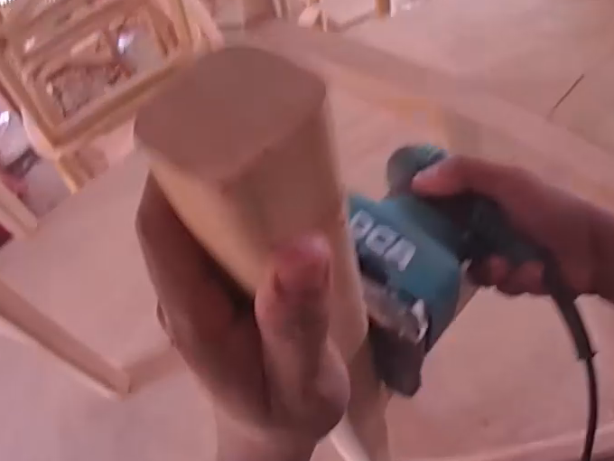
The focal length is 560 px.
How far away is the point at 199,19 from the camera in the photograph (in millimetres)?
1660

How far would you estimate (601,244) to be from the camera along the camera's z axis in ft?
0.987

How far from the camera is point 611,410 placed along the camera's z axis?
70.8cm

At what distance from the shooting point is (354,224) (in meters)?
0.313

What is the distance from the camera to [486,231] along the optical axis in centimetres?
32.5

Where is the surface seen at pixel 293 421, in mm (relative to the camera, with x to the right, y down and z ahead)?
(-6, 67, 190)

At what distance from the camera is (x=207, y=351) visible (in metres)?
0.180

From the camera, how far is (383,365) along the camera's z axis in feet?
1.045

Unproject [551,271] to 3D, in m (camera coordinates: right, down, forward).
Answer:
(0.145, 0.022, 0.308)

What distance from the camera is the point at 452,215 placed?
32.5cm

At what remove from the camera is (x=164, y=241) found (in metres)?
0.171
